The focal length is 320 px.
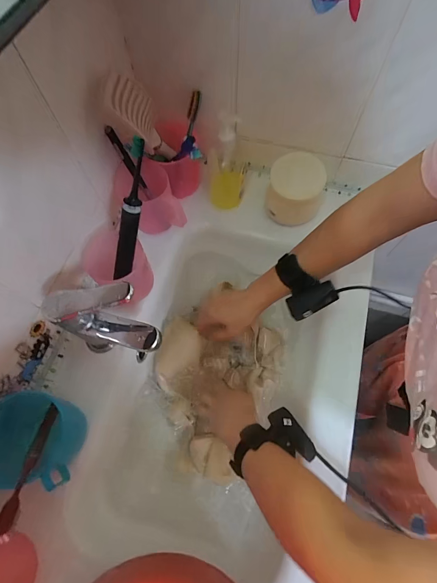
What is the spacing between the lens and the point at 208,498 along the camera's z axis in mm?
501

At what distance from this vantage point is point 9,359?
1.425 ft

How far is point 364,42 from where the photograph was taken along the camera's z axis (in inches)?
16.00

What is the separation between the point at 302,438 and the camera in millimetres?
397

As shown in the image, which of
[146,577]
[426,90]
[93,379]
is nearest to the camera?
[146,577]

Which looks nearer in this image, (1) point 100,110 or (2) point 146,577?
(2) point 146,577

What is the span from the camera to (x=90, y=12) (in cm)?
45.3

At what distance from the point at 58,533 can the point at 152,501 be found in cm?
12.7

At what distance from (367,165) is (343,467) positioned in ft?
1.621

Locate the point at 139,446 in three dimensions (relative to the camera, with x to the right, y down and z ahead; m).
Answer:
(-0.128, 0.255, 0.530)

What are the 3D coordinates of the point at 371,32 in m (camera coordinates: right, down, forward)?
(0.198, -0.334, 0.395)

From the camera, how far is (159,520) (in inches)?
18.68

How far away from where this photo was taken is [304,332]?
1.884ft

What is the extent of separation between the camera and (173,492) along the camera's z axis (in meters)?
0.502

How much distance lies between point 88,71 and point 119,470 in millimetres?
574

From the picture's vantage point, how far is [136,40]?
0.484 m

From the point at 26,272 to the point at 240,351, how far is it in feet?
1.155

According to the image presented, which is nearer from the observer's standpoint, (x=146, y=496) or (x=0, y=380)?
(x=0, y=380)

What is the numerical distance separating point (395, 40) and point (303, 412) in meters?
0.542

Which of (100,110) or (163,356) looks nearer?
(100,110)

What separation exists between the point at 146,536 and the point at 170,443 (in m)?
0.124

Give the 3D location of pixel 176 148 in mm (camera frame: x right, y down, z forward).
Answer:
(-83, -289, 643)

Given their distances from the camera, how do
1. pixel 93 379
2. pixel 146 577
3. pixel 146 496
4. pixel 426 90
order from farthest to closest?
pixel 93 379
pixel 146 496
pixel 426 90
pixel 146 577
